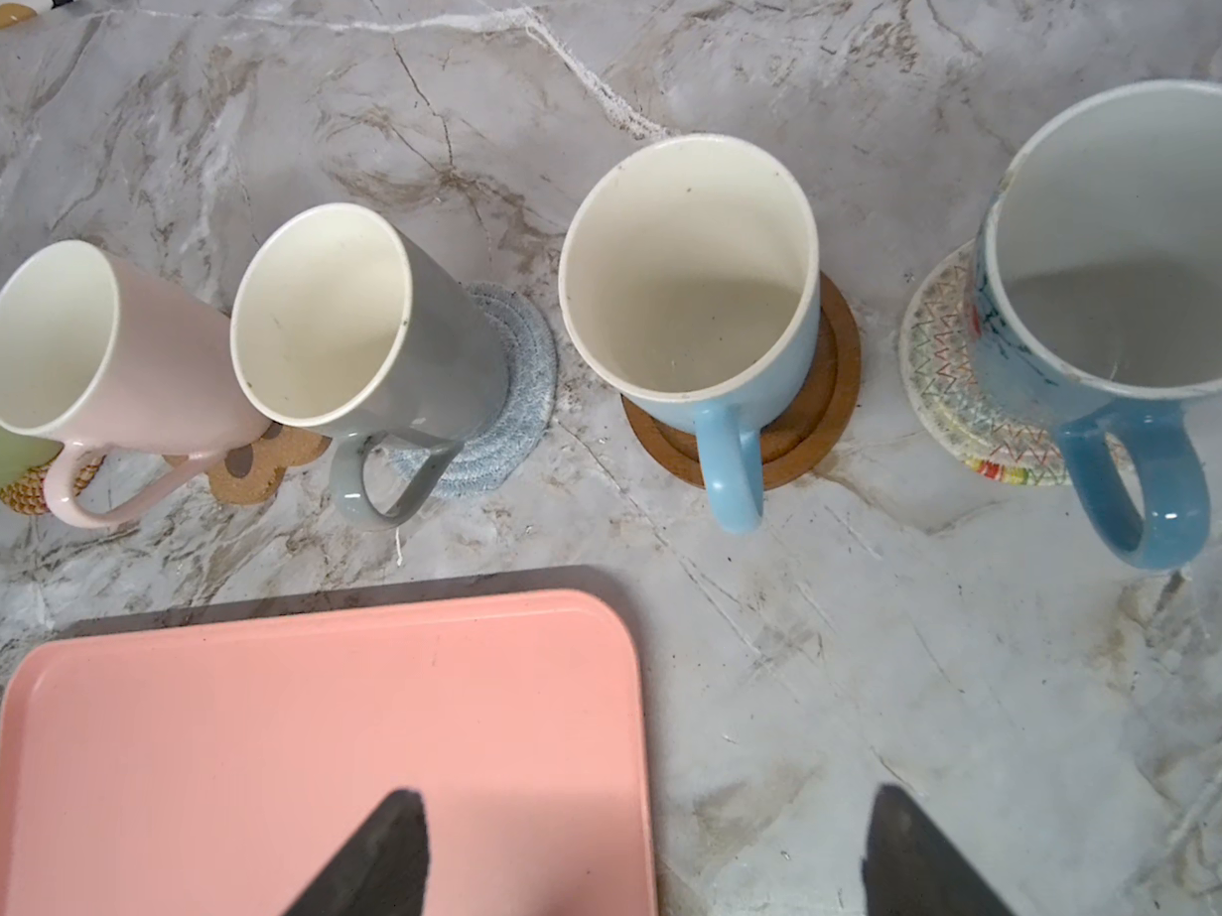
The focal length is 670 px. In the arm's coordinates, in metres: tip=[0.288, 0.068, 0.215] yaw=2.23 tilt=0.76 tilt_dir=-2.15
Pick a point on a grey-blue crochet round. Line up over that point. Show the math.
Grey-blue crochet round: pixel (497, 451)
Going straight down, the gripper lands at: (781, 690)
Error right in the image ≈ -0.132 m
Error up in the image ≈ 0.104 m
Image right, in the arm's axes = (cos(yaw), sin(yaw)) = (cos(2.23), sin(2.23)) = (-0.612, 0.790)
Image up, in the arm's axes = (-sin(yaw), cos(yaw)) = (-0.790, -0.612)
Move = error right · image right + error up · image up = -0.132 · (-0.612, 0.790) + 0.104 · (-0.790, -0.612) = (-0.001, -0.168) m
Target = tip + move = (0.288, 0.068) + (-0.001, -0.168) = (0.287, -0.100) m
Length of the move = √((-0.001)² + (-0.168)²) = 0.168 m
Already lined up (within 0.02 m)? 0.168 ≥ 0.02, so no
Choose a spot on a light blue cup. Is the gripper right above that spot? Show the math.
Light blue cup: pixel (1166, 247)
Going straight down, the gripper lands at: (781, 690)
Error right in the image ≈ 0.137 m
Error up in the image ≈ 0.136 m
Image right, in the arm's axes = (cos(yaw), sin(yaw)) = (cos(2.23), sin(2.23)) = (-0.612, 0.790)
Image up, in the arm's axes = (-sin(yaw), cos(yaw)) = (-0.790, -0.612)
Move = error right · image right + error up · image up = 0.137 · (-0.612, 0.790) + 0.136 · (-0.790, -0.612) = (-0.191, 0.025) m
Target = tip + move = (0.288, 0.068) + (-0.191, 0.025) = (0.097, 0.093) m
Length of the move = √((-0.191)² + 0.025²) = 0.193 m
Lined up (within 0.02 m)? 0.193 ≥ 0.02, so no
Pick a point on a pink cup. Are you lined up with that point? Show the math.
Pink cup: pixel (107, 371)
Going straight down, the gripper lands at: (781, 690)
Error right in the image ≈ -0.255 m
Error up in the image ≈ 0.122 m
Image right, in the arm's axes = (cos(yaw), sin(yaw)) = (cos(2.23), sin(2.23)) = (-0.612, 0.790)
Image up, in the arm's axes = (-sin(yaw), cos(yaw)) = (-0.790, -0.612)
Move = error right · image right + error up · image up = -0.255 · (-0.612, 0.790) + 0.122 · (-0.790, -0.612) = (0.060, -0.276) m
Target = tip + move = (0.288, 0.068) + (0.060, -0.276) = (0.348, -0.208) m
Length of the move = √(0.060² + (-0.276)²) = 0.282 m
Lined up (within 0.02 m)? 0.282 ≥ 0.02, so no
